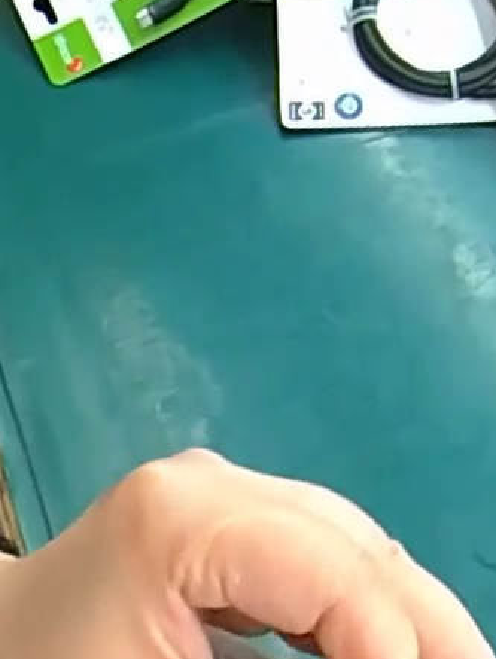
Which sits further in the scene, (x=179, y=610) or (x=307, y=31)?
(x=307, y=31)

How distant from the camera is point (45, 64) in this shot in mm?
506

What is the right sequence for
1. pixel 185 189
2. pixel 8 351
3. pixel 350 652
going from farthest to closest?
pixel 185 189
pixel 8 351
pixel 350 652

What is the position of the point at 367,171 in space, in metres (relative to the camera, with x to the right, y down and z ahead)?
(0.055, -0.073, 0.460)

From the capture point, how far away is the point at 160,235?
1.466ft

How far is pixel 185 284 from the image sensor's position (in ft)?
1.410

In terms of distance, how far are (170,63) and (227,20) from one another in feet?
0.124

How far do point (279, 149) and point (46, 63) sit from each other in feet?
0.428

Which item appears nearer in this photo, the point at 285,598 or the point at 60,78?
the point at 285,598

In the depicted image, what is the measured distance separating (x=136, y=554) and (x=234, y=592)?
0.070 feet

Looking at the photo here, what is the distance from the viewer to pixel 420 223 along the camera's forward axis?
440 mm

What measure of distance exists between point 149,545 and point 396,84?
338 mm

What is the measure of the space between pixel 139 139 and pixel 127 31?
0.065m

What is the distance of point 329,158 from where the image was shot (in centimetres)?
46.9

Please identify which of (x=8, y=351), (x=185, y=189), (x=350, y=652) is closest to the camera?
(x=350, y=652)

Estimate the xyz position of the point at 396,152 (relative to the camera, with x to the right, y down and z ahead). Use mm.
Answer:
(70, -83, 467)

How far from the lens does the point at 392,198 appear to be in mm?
450

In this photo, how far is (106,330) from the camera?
41.4 cm

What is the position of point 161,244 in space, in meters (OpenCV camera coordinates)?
(-0.039, -0.038, 0.444)

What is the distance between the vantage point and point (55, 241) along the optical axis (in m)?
0.445

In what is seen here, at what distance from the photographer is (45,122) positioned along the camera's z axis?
19.57 inches

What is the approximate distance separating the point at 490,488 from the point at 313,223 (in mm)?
144
